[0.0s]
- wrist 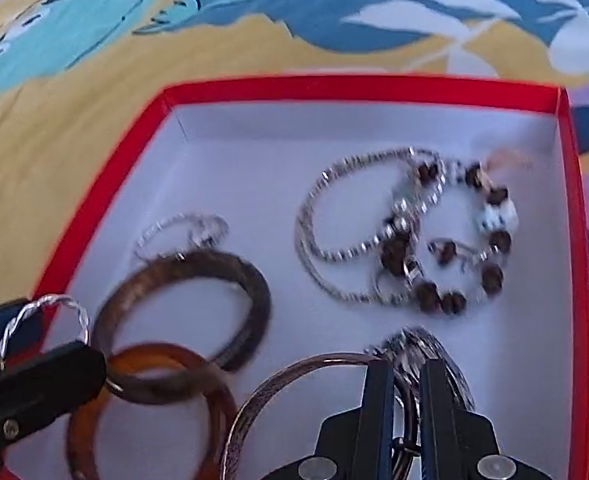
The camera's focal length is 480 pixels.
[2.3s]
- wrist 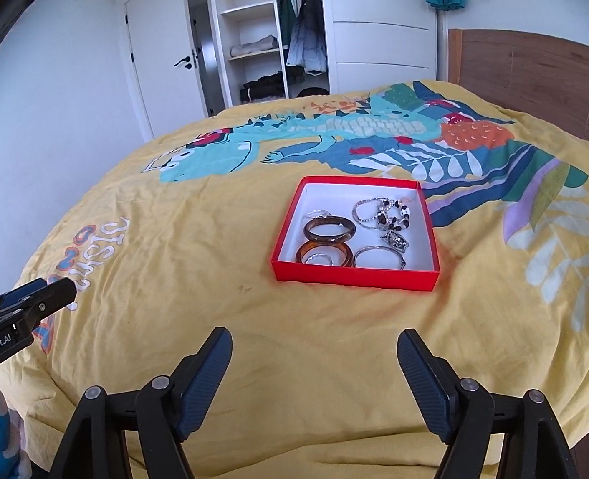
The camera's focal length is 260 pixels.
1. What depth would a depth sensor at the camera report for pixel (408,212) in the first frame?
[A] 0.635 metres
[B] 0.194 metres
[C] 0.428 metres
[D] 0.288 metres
[B] 0.194 metres
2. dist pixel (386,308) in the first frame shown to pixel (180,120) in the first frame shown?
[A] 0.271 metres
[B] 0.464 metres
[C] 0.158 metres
[C] 0.158 metres
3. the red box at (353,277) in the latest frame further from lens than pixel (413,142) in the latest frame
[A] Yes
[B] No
[B] No
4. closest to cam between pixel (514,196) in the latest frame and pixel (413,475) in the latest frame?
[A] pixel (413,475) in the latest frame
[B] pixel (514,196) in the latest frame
[A] pixel (413,475) in the latest frame
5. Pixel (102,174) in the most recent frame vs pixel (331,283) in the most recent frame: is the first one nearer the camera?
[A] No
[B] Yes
[A] No
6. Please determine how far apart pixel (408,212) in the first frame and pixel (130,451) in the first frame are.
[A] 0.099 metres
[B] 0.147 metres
[B] 0.147 metres
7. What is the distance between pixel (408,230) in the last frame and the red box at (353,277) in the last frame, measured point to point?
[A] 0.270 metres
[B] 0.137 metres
[B] 0.137 metres
